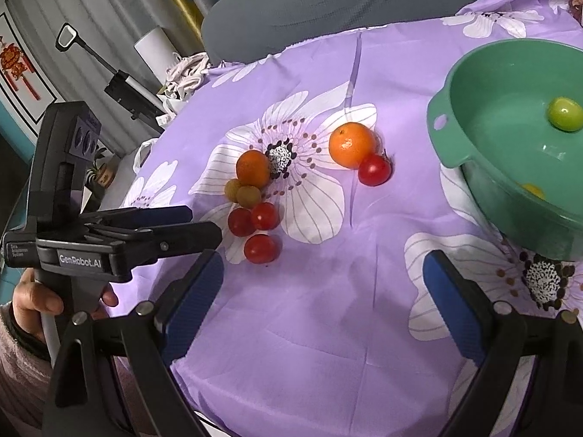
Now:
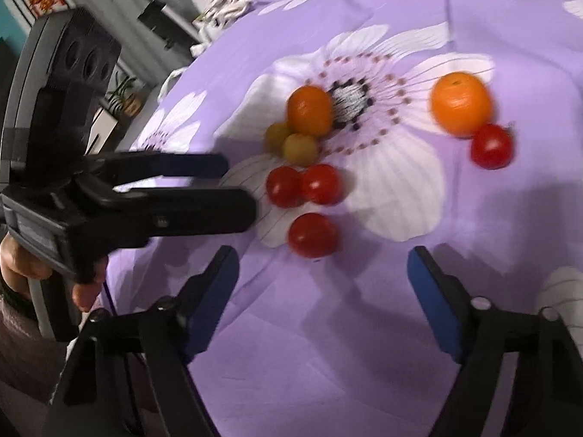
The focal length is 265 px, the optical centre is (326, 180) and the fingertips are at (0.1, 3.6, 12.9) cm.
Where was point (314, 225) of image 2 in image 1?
[260, 242]
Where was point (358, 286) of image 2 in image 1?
[293, 276]
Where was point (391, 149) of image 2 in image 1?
[309, 185]
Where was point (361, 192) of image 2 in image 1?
[291, 217]
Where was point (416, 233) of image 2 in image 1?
[327, 237]
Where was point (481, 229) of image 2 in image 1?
[367, 226]
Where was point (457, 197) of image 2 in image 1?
[352, 209]
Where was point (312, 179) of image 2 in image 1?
[258, 214]
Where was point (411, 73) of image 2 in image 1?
[319, 129]
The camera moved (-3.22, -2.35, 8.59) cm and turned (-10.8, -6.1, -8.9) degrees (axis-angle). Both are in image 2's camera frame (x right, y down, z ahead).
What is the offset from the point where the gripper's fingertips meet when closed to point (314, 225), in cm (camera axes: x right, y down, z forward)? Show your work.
In image 1: (260, 242)
Lens distortion: small
Without the rotation = (260, 242) rotated by (10.8, 6.1, 8.9) degrees = (286, 182)
Shift in y = 182 - 225 = -43 px
Pixels from centre = 182 - 180 = 2 px
Depth = (focal length × move down - pixels from centre × move ahead) / shift = (265 × (-2.35) - 2 × 8.59) / (-43) = (-622.75 - 17.18) / (-43) = -639.93 / (-43) = 14.9 cm
Right of the camera = (x - centre x) × depth / focal length = (314 - 326) × 14.9 / 265 = -0.7 cm
Down from the camera = (y - centre y) × depth / focal length = (225 - 180) × 14.9 / 265 = 2.5 cm
From the fingertips = (right, down, depth) - fingertips = (-0.7, 2.5, 14.9) - (0.1, 3.6, 12.9) = (-0.8, -1.1, 2.0) cm
Between the fingers? no
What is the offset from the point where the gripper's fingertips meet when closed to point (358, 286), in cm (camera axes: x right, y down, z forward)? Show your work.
In image 1: (293, 276)
Lens distortion: small
Without the rotation = (293, 276) rotated by (10.8, 6.1, 8.9) degrees = (312, 218)
Shift in y = 218 - 286 = -68 px
Pixels from centre = 218 - 180 = 38 px
Depth = (focal length × move down - pixels from centre × move ahead) / shift = (265 × (-2.35) - 38 × 8.59) / (-68) = (-622.75 - 326.42) / (-68) = -949.17 / (-68) = 14.0 cm
Right of the camera ≈ 1.8 cm
Down from the camera ≈ 6.0 cm
From the fingertips = (right, down, depth) - fingertips = (1.8, 6.0, 14.0) - (0.1, 3.6, 12.9) = (1.7, 2.4, 1.1) cm
Between the fingers? no
